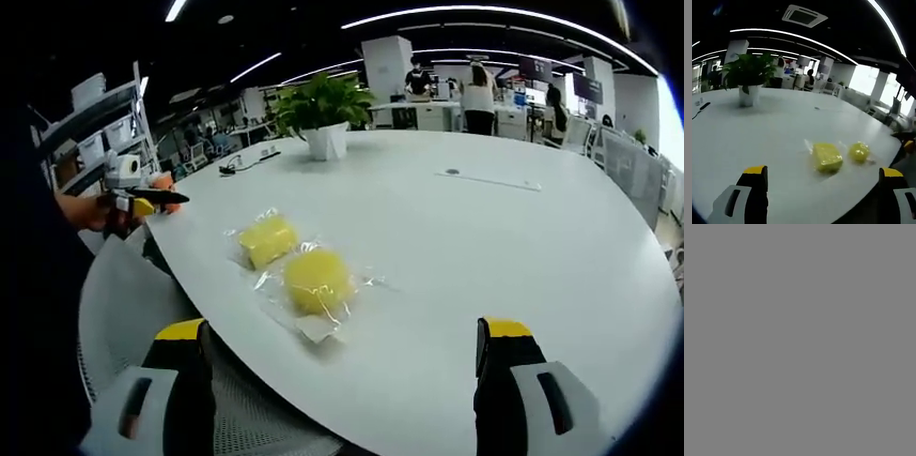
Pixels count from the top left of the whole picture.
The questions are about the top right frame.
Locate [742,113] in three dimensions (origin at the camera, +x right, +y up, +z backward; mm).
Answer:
(-327, 3, -445)

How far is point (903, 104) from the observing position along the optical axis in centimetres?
256.0

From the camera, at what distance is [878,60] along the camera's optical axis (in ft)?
10.027

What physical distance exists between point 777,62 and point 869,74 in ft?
15.239

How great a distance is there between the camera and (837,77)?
236.23 inches

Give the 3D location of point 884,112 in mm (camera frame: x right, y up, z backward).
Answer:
(1855, 32, -1752)

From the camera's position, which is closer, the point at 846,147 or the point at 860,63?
the point at 846,147

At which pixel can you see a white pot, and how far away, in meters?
(749, 96), 0.502 meters

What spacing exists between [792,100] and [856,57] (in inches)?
197.31

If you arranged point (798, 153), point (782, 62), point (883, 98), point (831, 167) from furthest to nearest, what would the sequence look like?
point (883, 98) → point (782, 62) → point (798, 153) → point (831, 167)

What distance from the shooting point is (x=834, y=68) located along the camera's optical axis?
617.3cm

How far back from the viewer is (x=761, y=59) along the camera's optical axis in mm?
435

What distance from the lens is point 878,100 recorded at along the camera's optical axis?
12.527 feet

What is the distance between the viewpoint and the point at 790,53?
6038 mm

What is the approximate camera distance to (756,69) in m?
0.444

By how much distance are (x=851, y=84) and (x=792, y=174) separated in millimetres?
6016

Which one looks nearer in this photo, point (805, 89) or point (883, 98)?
point (805, 89)

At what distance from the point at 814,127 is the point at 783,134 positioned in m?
0.159
